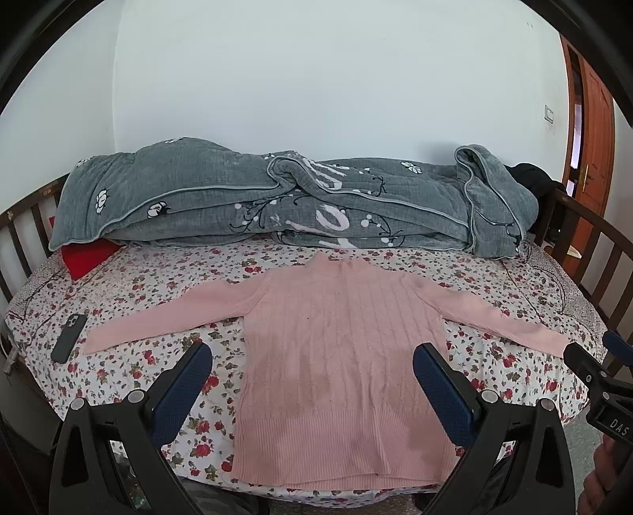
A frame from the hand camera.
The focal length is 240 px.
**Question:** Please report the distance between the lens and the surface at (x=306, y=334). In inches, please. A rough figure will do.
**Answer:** Approximately 16 inches.

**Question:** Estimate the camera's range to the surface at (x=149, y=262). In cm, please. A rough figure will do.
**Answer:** Looks like 62 centimetres.

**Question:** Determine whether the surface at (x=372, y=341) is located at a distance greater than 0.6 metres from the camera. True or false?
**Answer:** false

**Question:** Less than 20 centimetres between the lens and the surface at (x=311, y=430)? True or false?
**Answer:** false

